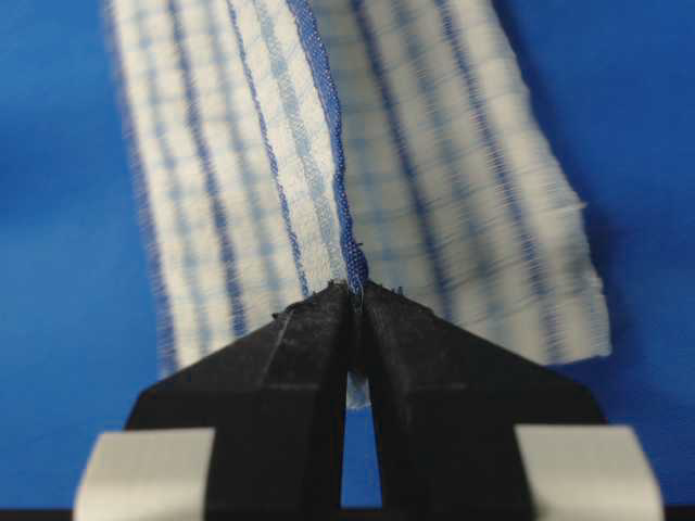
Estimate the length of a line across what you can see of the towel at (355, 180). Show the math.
Physical size ≈ 14.5 cm
Endpoints: (136, 188), (562, 174)
Apparent size = √((562 - 136)² + (188 - 174)²) = 426 px
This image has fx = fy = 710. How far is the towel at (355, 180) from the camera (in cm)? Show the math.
Depth = focal length × physical size / apparent size = 710 × 14.5 / 426 = 24.2 cm
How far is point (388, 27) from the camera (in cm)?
23.9
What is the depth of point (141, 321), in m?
0.243
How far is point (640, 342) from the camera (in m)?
0.203
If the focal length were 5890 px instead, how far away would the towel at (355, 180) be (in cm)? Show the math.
Depth = focal length × physical size / apparent size = 5890 × 14.5 / 426 = 200.5 cm
